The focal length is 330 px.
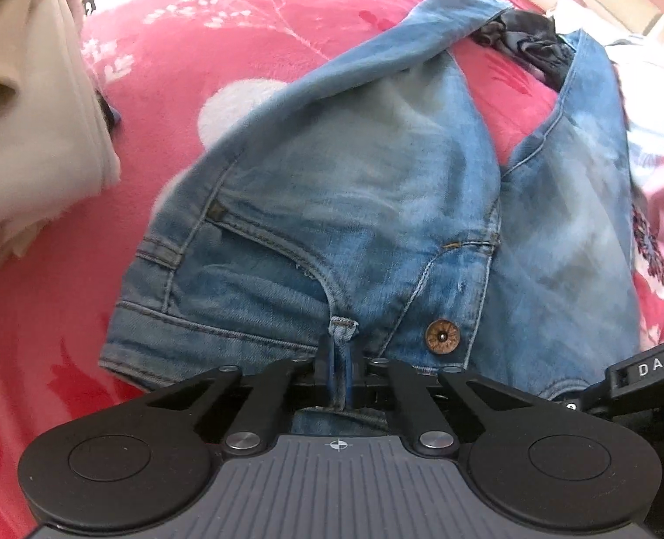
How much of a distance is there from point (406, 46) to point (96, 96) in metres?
0.26

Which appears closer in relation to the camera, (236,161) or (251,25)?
(236,161)

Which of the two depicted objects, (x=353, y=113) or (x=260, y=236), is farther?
(x=353, y=113)

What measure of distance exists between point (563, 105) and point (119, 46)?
0.55 m

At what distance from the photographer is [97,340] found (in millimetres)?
147

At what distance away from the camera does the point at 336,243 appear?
17.3cm

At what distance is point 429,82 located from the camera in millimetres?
250

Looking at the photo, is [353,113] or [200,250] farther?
[353,113]

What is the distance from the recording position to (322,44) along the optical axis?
0.860ft

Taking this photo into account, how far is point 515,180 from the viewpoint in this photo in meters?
0.23

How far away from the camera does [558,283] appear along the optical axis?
20.2 centimetres

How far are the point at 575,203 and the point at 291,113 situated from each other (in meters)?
0.27

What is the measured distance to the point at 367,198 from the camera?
7.34 inches

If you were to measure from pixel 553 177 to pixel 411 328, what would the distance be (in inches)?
8.72

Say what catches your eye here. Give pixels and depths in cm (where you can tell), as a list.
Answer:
- cream garment (38, 126)
- red floral blanket (55, 310)
- jeans (339, 192): 18.6 cm
- pale pink garment (662, 192)
- brass button (443, 338): 16.4 cm

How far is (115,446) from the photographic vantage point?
0.05 m

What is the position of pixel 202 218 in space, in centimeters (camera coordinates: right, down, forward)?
(-6.8, -2.7, 16.1)

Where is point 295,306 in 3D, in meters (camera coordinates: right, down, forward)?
(-0.017, 0.018, 0.156)
